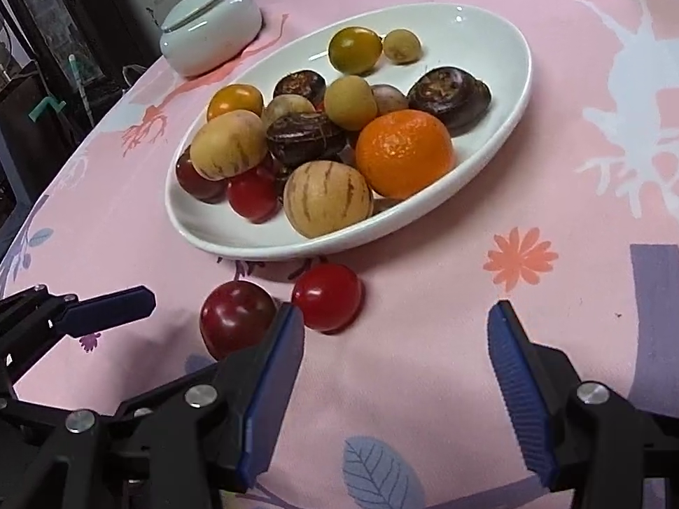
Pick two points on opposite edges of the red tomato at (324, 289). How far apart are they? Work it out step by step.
Actual size ≈ 2.9 cm
Endpoints: (311, 268), (346, 325)
Size in the image = √((346 - 311)² + (325 - 268)²) = 67 px
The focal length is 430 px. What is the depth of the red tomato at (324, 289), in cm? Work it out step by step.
Distance from the camera = focal length × actual size / size in the image = 430 × 2.9 / 67 = 18.6 cm
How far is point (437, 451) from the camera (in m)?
0.142
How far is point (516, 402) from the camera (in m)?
0.093
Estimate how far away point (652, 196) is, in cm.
18.0
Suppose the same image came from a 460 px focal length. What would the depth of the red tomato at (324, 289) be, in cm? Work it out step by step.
Distance from the camera = focal length × actual size / size in the image = 460 × 2.9 / 67 = 19.9 cm
